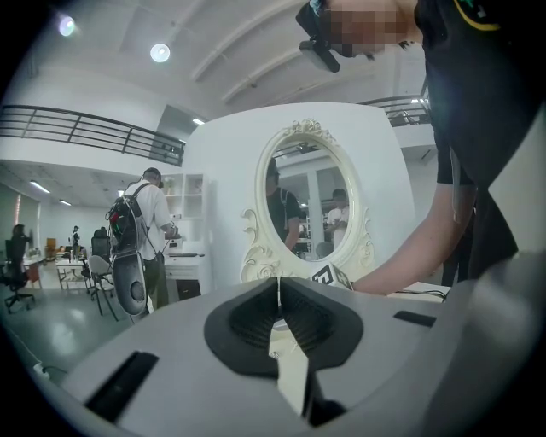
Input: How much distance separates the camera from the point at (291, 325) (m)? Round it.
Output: about 0.1 m
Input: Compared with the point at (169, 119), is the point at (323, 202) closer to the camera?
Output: yes
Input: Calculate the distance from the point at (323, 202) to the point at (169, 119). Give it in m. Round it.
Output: about 4.7 m
